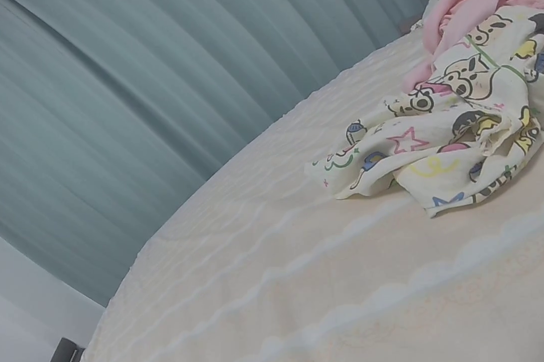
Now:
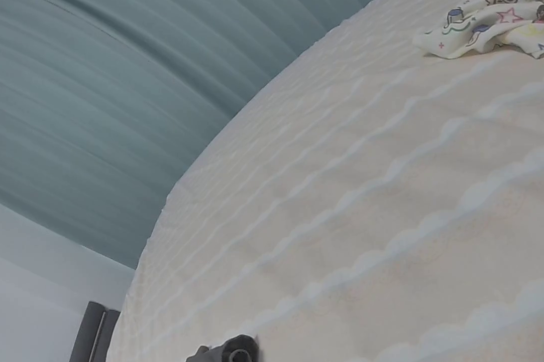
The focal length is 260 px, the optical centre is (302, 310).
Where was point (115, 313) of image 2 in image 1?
[85, 351]
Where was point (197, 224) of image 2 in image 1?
[130, 318]
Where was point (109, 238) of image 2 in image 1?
[86, 276]
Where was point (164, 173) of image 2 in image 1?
[141, 223]
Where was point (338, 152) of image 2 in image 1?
[204, 316]
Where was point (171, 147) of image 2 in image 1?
[148, 199]
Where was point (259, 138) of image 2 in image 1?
[191, 237]
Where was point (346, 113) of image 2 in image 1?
[234, 254]
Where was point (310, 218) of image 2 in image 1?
out of view
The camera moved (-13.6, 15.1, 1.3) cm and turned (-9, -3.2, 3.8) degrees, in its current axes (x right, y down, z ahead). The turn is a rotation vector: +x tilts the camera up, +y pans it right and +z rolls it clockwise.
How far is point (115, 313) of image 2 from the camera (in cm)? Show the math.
Match in image 1: (85, 351)
Lens distortion: too large to triangulate
Estimated depth ≈ 196.4 cm
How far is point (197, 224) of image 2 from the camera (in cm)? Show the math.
Match in image 1: (130, 318)
Lens distortion: too large to triangulate
Estimated depth ≈ 54.5 cm
